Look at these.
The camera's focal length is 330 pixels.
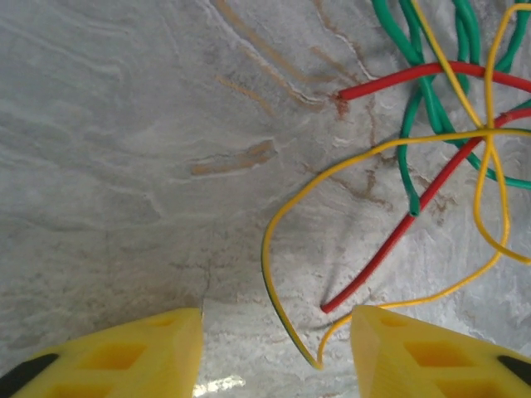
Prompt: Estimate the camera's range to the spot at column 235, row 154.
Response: Looks like 8.4 cm.

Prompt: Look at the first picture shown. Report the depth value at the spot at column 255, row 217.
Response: 9.2 cm or so.

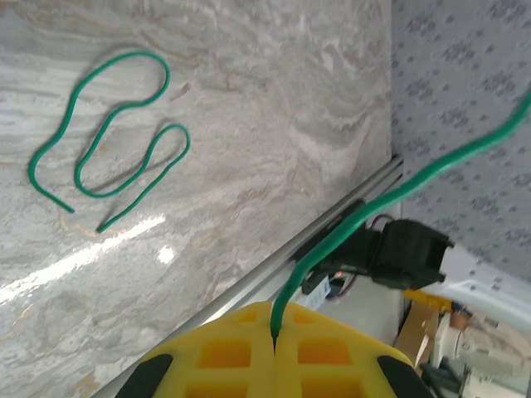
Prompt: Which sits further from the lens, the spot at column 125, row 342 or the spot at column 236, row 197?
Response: I'd go with the spot at column 236, row 197.

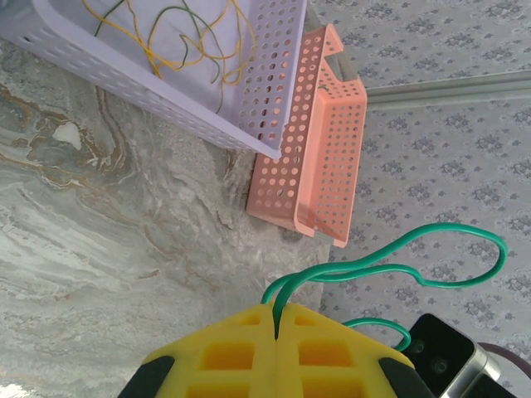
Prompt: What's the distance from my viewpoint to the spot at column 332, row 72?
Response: Depth: 54.9 cm.

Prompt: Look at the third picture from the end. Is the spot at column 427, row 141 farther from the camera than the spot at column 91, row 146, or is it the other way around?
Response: The spot at column 427, row 141 sits farther back.

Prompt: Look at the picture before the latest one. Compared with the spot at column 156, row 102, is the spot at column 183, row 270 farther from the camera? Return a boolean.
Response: True

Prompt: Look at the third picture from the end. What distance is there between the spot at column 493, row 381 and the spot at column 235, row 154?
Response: Around 7.0 cm.

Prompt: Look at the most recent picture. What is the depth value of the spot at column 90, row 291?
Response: Roughly 27.2 cm from the viewpoint.

